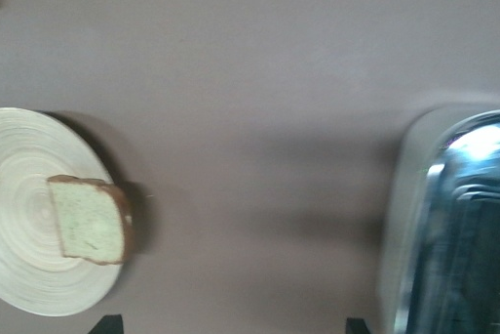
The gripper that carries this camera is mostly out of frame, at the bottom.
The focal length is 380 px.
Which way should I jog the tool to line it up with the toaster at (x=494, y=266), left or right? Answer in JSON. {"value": "right"}
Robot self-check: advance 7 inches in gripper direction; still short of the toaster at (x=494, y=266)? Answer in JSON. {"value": false}
